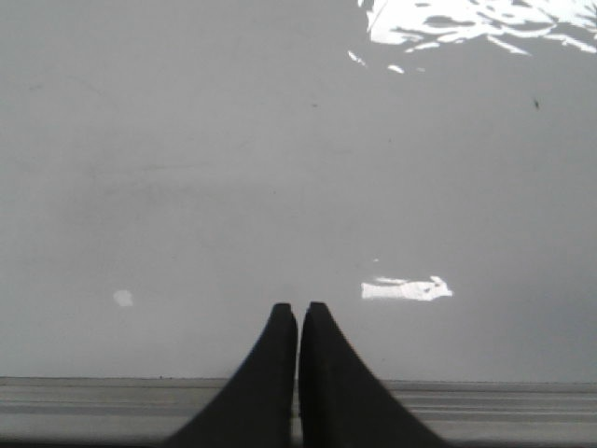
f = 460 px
Along the camera's viewing axis, the surface at 208,235 is 0.170 metres out.
The depth of the surface at 565,40 is 0.171 metres.
The depth at the surface at 16,415 is 0.150 metres.
In this image, the depth of the surface at 451,330 is roughly 0.161 metres.
